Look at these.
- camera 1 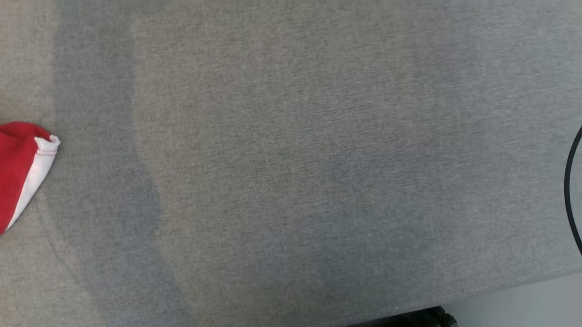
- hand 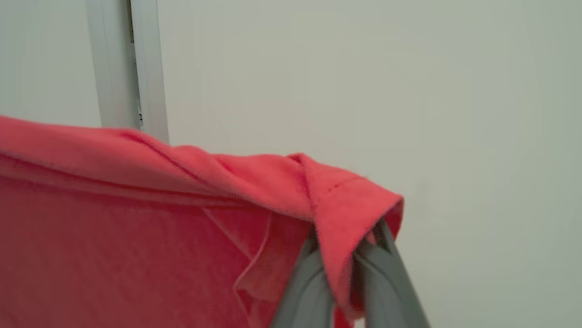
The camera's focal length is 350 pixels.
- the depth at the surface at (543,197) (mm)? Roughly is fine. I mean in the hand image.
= 389
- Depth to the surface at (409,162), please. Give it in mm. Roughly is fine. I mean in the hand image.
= 402
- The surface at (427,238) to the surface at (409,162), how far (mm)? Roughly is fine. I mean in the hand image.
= 102
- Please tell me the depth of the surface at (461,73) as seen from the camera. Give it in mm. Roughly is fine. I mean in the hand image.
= 376
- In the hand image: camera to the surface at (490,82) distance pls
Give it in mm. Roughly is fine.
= 374
